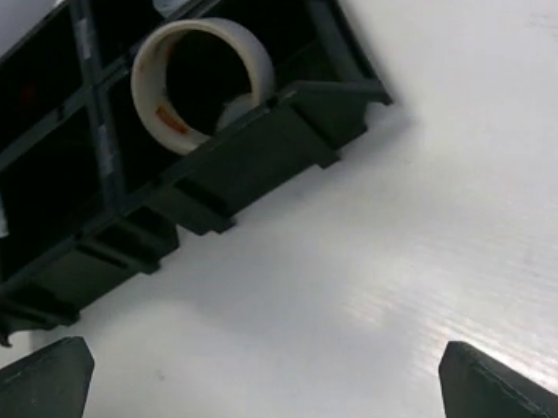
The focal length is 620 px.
1. What forward advance puts the fingertips level with the beige tape roll at (201,82) (inches)?
around 12.8 inches
2. Give me the side offset to the beige tape roll at (201,82), measured from the fingertips. Use inches.
left 2.3 inches
